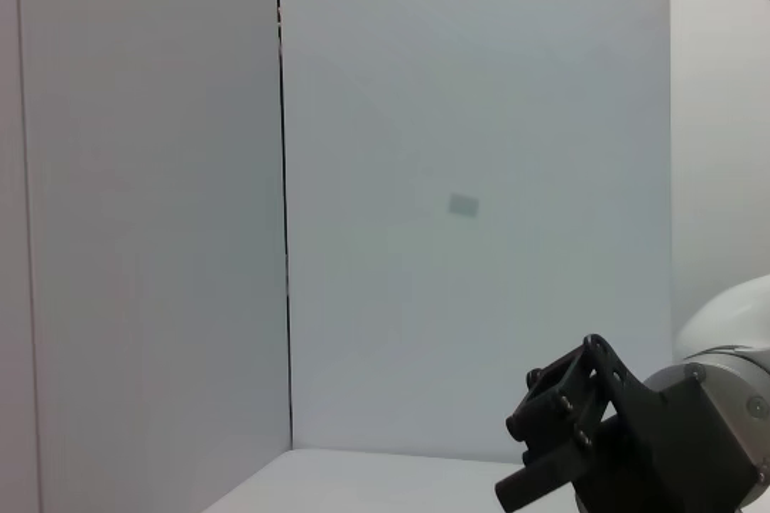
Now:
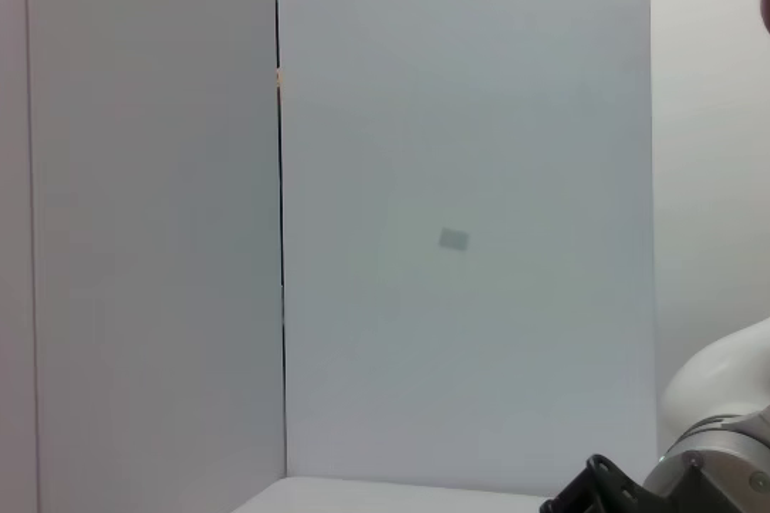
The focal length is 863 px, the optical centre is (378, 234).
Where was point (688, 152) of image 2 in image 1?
[696, 117]
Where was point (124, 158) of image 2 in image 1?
[121, 122]
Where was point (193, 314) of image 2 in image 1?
[195, 285]
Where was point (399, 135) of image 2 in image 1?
[406, 99]
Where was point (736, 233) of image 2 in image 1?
[745, 199]
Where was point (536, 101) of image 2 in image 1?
[548, 62]
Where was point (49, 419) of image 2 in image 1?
[47, 395]
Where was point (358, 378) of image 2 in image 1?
[364, 349]
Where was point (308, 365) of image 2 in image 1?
[313, 337]
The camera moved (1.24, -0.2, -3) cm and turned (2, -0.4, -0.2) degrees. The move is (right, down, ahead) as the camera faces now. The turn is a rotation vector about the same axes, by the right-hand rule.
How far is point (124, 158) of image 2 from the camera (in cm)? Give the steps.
Match in image 1: (121, 122)
Lens distortion: small
With the camera's turn undone = (121, 122) rotated by (-2, 0.4, 0.2) degrees = (129, 152)
Parallax in y = 152 - 158 = -6 px, too small to triangulate
Estimated depth ≈ 71.4 cm
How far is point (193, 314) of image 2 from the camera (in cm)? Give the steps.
Match in image 1: (195, 285)
Lens distortion: small
With the camera's turn undone = (195, 285) rotated by (-2, 0.4, 0.2) degrees = (201, 315)
Parallax in x = 201 - 193 = 8 px, too small to triangulate
Estimated depth ≈ 81.4 cm
